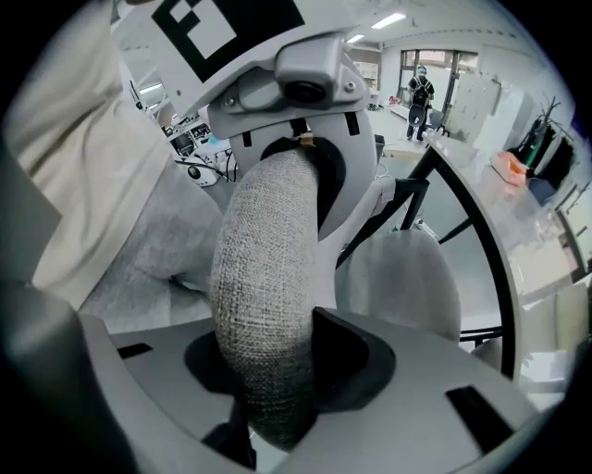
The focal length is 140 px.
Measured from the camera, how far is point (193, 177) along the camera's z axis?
4.586ft
